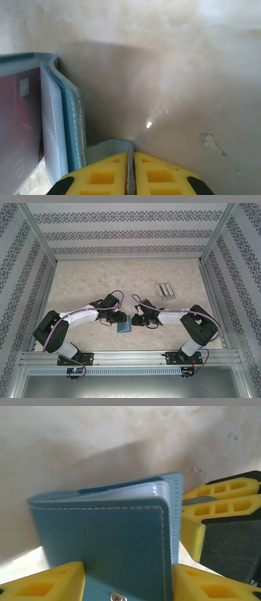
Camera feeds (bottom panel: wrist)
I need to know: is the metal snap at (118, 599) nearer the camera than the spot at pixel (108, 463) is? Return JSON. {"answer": true}
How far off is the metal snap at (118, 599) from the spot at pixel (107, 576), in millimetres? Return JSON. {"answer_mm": 14}
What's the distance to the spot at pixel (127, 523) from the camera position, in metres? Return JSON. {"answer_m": 0.072}
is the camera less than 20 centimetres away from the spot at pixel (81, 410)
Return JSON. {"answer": true}
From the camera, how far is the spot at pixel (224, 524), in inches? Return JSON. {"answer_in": 4.2}
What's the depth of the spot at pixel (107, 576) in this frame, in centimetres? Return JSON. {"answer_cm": 8.8}
